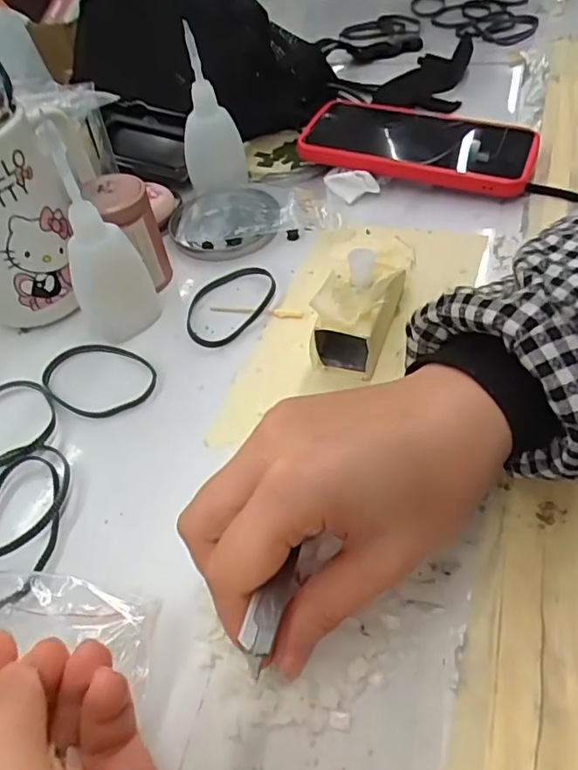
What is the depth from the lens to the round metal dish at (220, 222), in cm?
40.7
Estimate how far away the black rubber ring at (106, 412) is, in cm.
32.0
